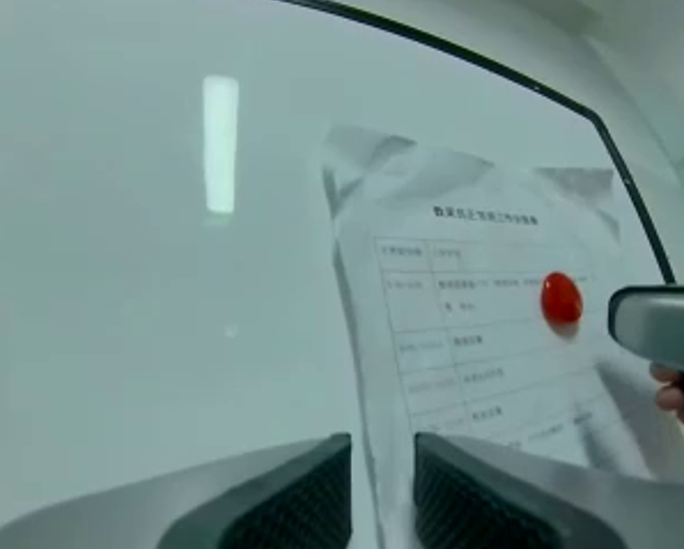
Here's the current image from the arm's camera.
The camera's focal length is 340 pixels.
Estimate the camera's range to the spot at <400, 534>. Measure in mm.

Maybe 114mm.

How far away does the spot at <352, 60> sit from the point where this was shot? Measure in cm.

I'd say 20.4cm.

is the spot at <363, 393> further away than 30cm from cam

no

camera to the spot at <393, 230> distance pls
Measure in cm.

The spot at <393, 230> sits about 16.2cm away.

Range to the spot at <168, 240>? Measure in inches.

About 5.2in.

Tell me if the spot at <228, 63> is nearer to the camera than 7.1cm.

no

